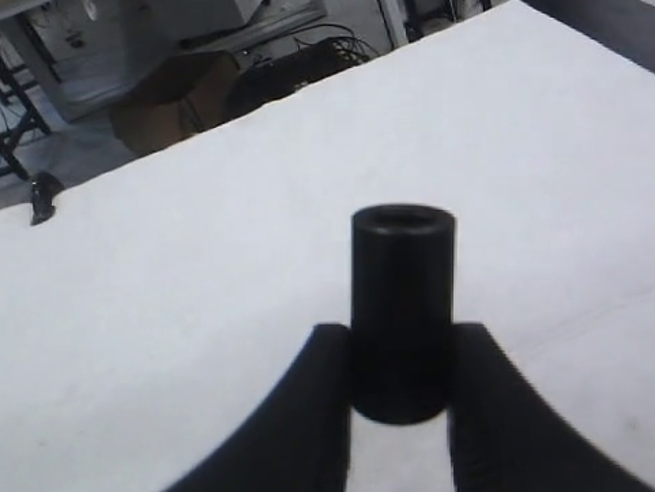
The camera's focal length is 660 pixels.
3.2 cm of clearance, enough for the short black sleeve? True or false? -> True
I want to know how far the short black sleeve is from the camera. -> Approximately 10.4 cm
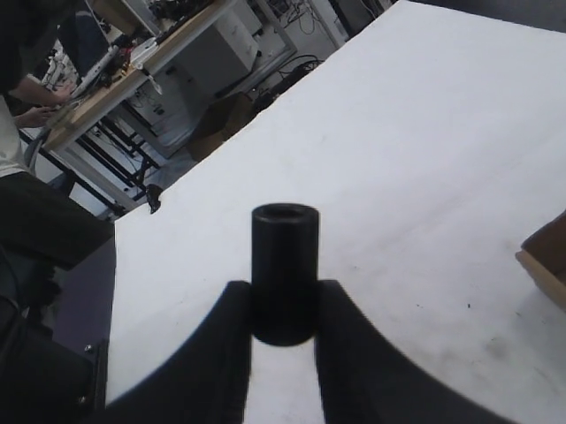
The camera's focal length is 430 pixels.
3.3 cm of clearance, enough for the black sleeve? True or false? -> True
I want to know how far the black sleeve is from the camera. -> Approximately 10.5 cm
